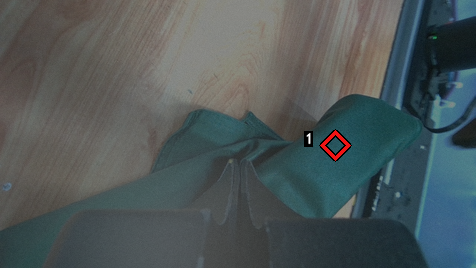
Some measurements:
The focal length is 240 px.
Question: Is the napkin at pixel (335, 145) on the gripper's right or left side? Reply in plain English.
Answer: The napkin at pixel (335, 145) is positioned to the gripper's right.

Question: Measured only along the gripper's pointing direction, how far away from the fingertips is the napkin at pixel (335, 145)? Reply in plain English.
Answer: Only counting the approach direction, the napkin at pixel (335, 145) is forward of the fingertip plane by 13 millimetres.

